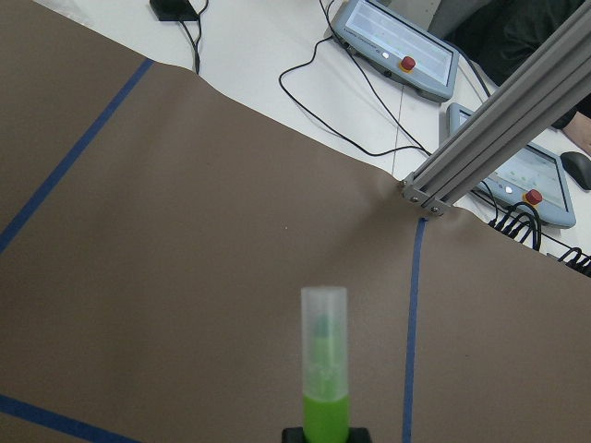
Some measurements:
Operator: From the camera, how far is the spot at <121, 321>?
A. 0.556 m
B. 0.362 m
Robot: B
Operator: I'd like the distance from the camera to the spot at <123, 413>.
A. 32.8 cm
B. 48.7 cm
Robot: A
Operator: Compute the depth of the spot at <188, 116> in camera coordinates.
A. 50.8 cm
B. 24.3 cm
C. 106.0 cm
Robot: A
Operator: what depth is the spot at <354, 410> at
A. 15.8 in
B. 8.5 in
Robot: A
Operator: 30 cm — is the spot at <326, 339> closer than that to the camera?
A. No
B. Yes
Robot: B
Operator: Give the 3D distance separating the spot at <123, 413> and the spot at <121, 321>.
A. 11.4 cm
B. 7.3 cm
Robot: B
